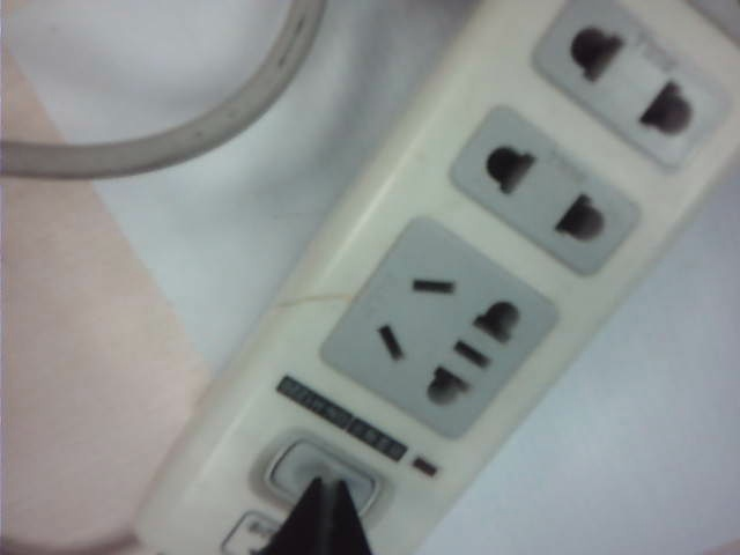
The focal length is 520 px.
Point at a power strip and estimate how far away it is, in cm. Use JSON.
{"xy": [563, 139], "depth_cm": 9.1}
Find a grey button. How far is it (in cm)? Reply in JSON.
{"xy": [304, 461], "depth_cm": 10.6}
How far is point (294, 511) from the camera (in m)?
0.086
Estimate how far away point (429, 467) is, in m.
0.108
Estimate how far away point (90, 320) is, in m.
0.135
